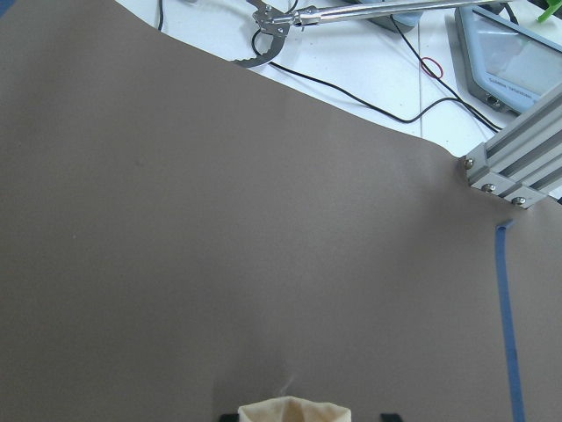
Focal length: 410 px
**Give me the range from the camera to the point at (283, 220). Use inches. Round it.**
11 inches

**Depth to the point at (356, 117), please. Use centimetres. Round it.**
34 centimetres

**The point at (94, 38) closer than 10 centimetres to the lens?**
No

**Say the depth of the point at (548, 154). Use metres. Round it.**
0.30 metres

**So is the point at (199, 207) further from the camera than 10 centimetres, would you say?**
Yes

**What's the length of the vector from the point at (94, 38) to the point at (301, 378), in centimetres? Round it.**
26 centimetres

